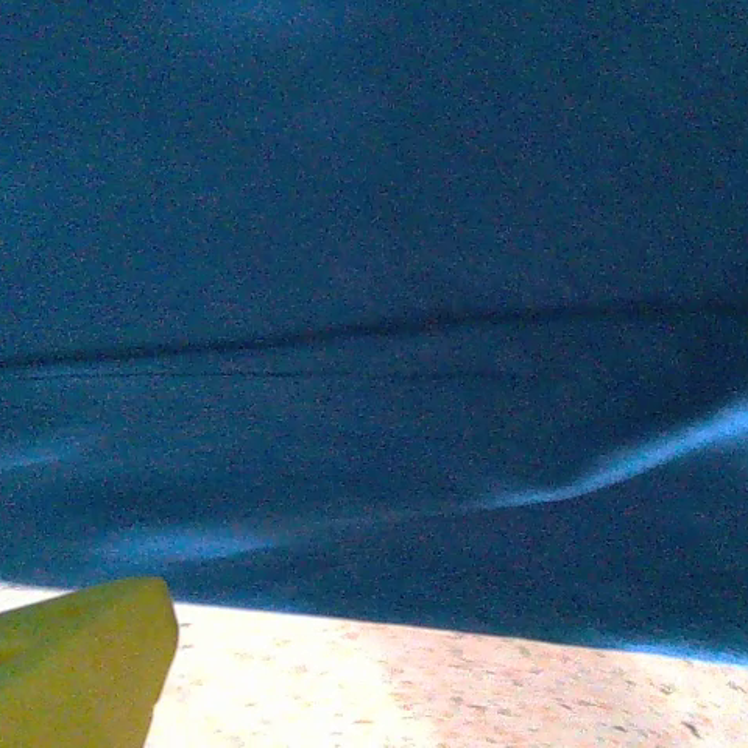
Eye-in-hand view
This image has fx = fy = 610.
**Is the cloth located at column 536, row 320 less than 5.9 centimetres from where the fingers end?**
no

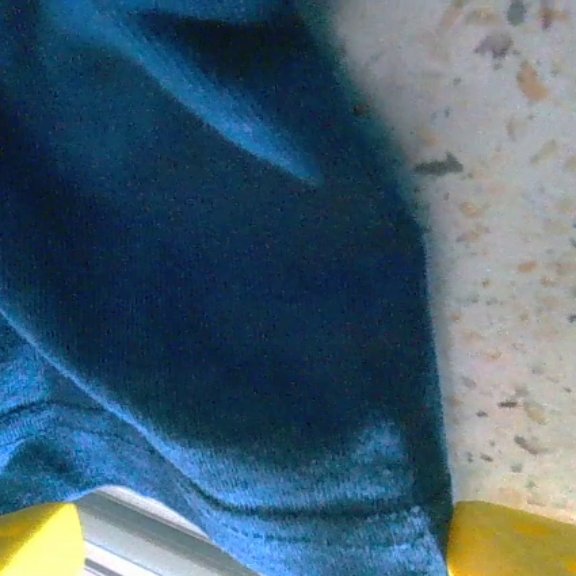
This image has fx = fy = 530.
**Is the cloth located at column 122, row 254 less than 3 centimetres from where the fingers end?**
no

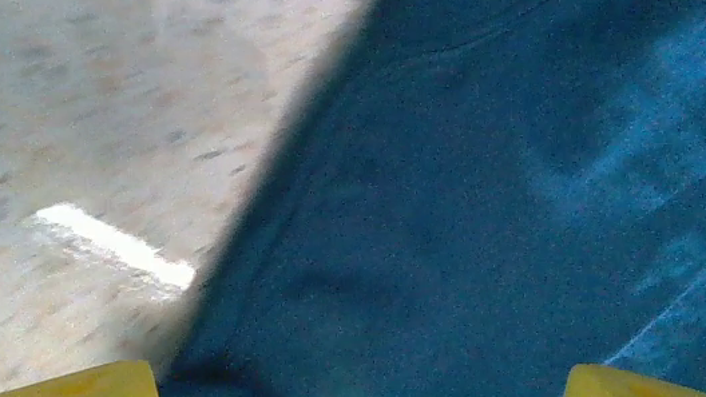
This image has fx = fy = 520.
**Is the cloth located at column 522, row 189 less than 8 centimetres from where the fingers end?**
no

